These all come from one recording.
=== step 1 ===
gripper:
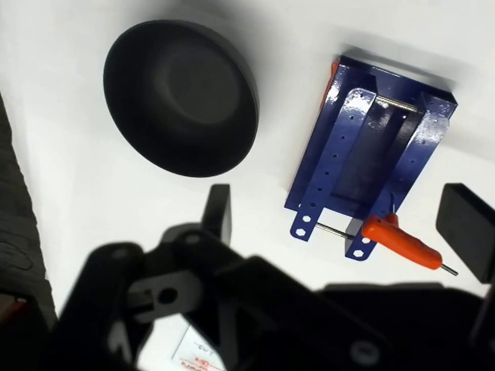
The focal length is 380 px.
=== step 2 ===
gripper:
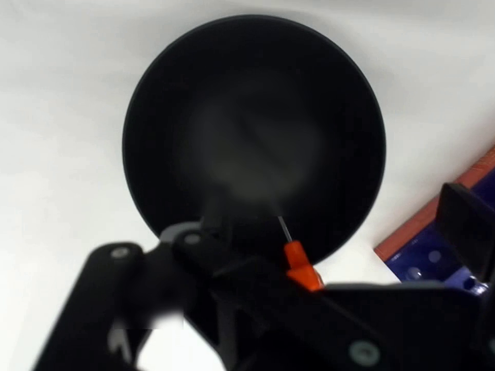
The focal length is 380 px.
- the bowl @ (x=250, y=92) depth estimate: 0.315 m
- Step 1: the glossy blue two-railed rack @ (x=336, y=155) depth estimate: 0.376 m
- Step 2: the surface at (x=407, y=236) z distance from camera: 0.307 m
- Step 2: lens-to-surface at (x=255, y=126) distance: 0.317 m
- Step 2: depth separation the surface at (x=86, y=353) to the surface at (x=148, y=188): 0.210 m
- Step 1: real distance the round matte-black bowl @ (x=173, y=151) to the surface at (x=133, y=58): 0.119 m
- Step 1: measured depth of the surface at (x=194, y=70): 0.447 m
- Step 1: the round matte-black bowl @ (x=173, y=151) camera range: 0.483 m
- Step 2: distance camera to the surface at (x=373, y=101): 0.243 m
